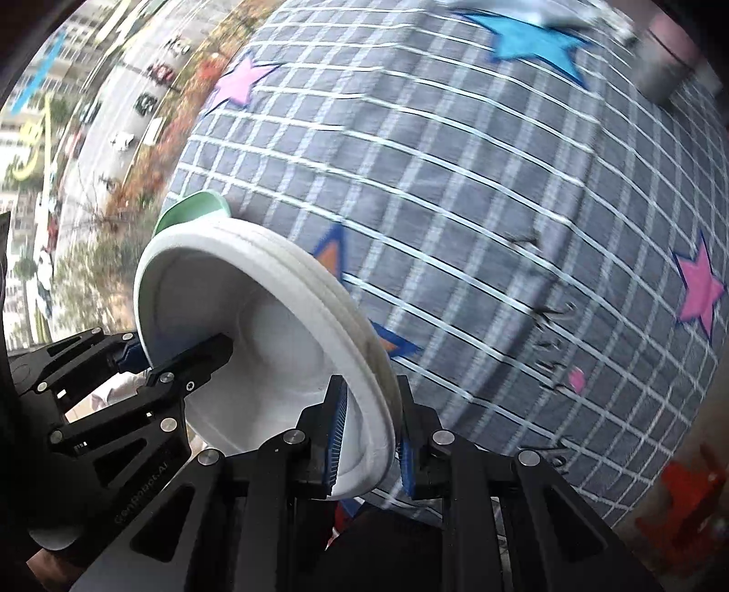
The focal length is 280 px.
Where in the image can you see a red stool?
(679, 501)

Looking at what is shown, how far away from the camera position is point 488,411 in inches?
8.31

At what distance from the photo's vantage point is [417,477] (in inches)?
2.63

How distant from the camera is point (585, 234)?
175mm

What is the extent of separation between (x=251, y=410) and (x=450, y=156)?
0.235 meters

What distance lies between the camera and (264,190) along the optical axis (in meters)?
0.251

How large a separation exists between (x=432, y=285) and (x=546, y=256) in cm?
9.7

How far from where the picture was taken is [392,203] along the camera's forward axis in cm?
21.8

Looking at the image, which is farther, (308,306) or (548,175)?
(548,175)

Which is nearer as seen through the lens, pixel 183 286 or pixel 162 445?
pixel 162 445

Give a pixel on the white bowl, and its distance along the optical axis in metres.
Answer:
(255, 328), 0.138 metres

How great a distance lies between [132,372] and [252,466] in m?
0.101

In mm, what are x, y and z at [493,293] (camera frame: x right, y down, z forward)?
(98, -14, 203)

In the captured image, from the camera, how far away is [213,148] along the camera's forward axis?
0.262m

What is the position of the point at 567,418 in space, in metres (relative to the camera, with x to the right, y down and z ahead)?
(0.178, 0.096, 0.191)

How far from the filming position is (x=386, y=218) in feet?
0.724

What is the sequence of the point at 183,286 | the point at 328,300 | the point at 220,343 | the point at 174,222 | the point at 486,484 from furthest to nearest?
the point at 174,222 > the point at 220,343 > the point at 183,286 > the point at 328,300 > the point at 486,484

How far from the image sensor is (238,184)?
260 millimetres

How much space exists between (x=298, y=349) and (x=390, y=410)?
0.066m
